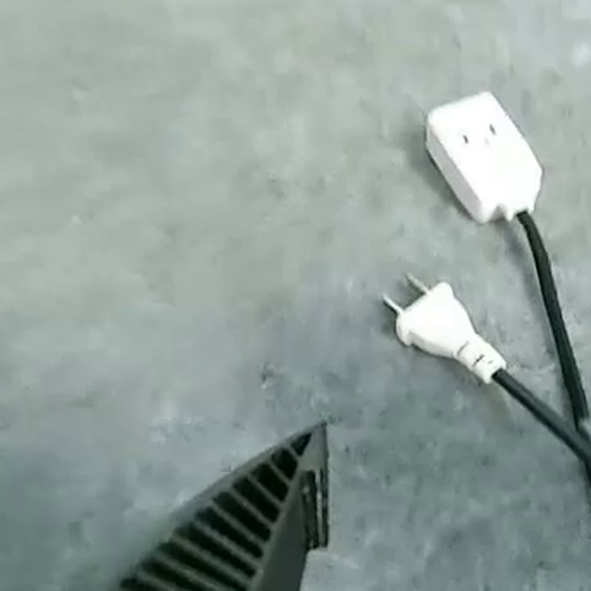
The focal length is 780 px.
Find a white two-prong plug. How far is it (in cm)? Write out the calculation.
Position in the image: (435, 324)
Edges: (421, 349), (467, 315)
Size in pixels = sqrt((467 - 421)^2 + (349 - 315)^2) = 57 px
True size ≈ 2.0 cm
Depth = focal length * true size / size in pixels = 780 * 2.0 / 57 = 27.4 cm
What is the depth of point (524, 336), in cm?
27.6
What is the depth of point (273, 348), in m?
0.282
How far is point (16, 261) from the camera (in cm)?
31.5
